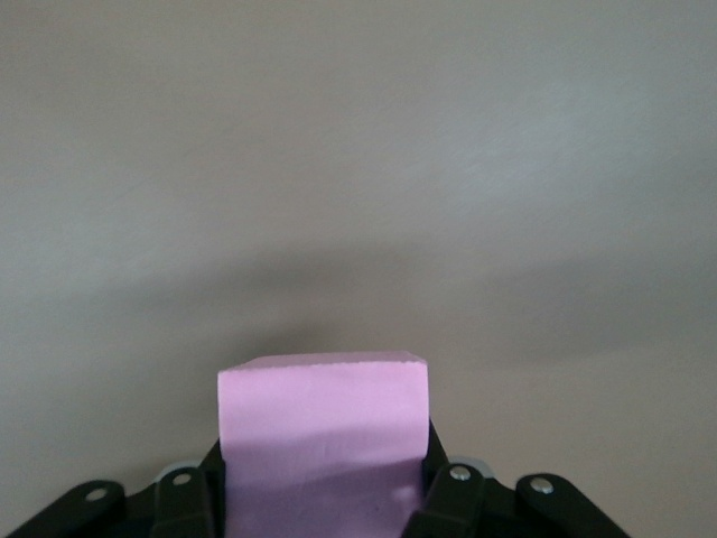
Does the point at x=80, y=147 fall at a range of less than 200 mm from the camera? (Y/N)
N

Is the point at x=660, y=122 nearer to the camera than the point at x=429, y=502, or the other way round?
the point at x=429, y=502

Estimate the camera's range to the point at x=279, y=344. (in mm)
approximately 329 mm

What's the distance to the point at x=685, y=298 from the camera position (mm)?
approximately 306 mm

